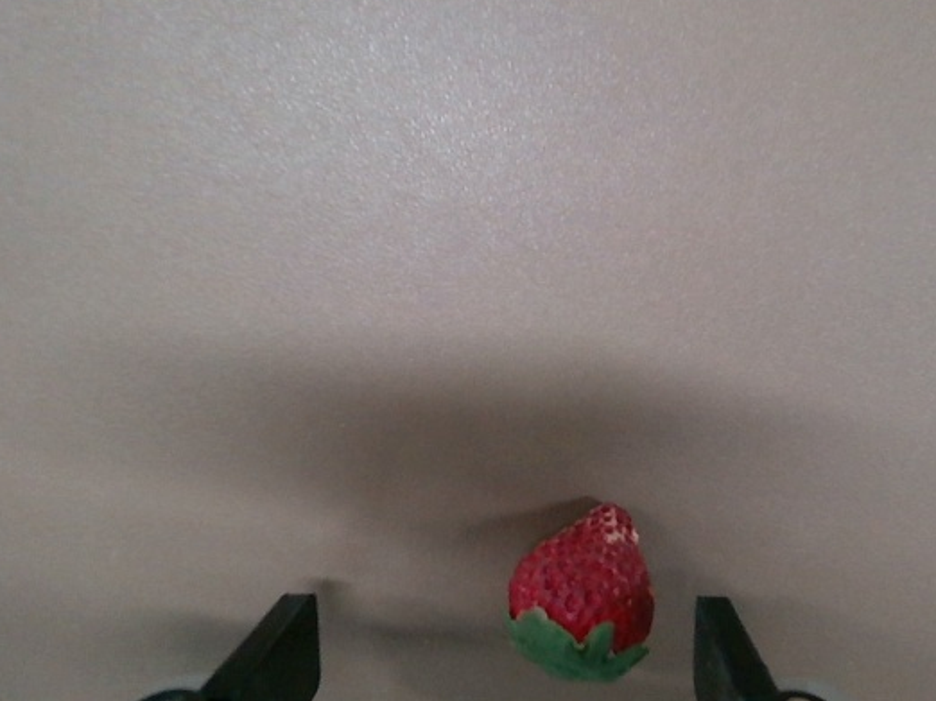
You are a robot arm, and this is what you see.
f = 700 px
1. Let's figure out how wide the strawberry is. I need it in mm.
30 mm.
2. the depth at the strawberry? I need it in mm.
139 mm.
